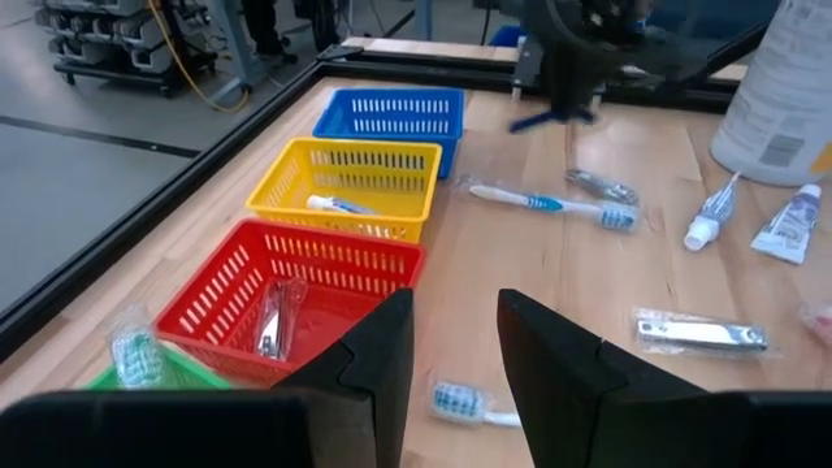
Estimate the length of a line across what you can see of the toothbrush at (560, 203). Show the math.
Actual size ≈ 15.4 cm
Edges: (477, 184), (636, 221)
Size in pixels = √((636 - 477)² + (221 - 184)²) = 163 px
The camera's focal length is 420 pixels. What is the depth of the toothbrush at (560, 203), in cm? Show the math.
Distance from the camera = focal length × actual size / size in pixels = 420 × 15.4 / 163 = 39.7 cm
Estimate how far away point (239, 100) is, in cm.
256.9
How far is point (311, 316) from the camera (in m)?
0.326
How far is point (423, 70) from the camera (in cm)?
64.1
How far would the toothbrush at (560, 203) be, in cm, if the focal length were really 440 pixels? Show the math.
Distance from the camera = focal length × actual size / size in pixels = 440 × 15.4 / 163 = 41.6 cm
